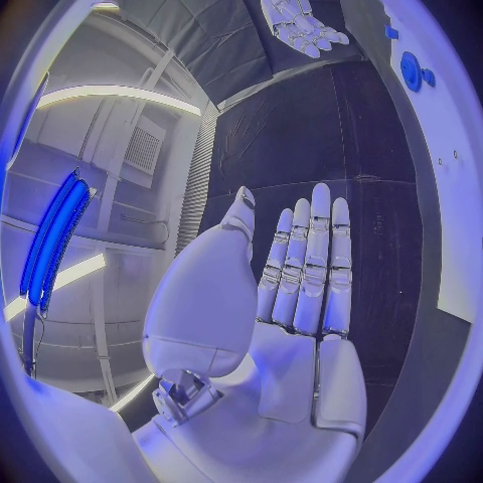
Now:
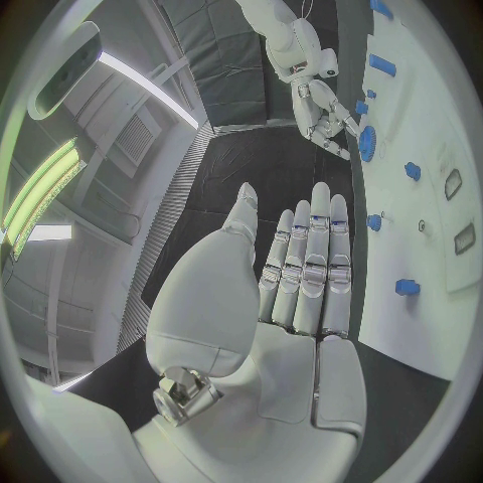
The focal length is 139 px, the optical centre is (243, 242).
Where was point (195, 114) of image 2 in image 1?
[195, 100]
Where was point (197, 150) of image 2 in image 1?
[206, 135]
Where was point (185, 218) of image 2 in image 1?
[211, 206]
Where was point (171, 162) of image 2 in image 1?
[184, 157]
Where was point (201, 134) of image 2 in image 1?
[206, 117]
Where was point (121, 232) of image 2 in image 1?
[152, 242]
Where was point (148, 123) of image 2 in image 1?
[151, 130]
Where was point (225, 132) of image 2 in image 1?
[231, 105]
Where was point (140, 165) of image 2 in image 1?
[154, 172]
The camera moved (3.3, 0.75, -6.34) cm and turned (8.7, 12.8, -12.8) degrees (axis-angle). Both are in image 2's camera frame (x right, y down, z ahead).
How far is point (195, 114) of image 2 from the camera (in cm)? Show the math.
Match in image 1: (195, 100)
Lens distortion: too large to triangulate
Depth by eye ≈ 201.4 cm
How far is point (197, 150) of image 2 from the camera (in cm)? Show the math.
Match in image 1: (206, 135)
Lens distortion: too large to triangulate
Depth by eye ≈ 161.1 cm
